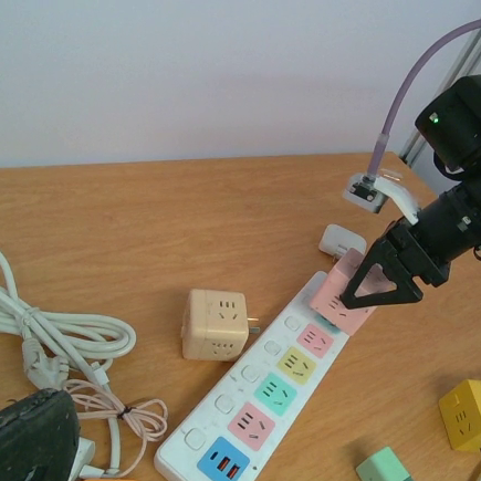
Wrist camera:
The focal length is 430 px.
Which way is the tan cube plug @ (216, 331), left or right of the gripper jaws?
left
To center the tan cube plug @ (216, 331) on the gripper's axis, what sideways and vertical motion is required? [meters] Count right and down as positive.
(-0.061, 0.168)
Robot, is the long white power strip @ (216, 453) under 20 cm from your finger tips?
No
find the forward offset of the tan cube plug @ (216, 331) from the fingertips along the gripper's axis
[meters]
0.272
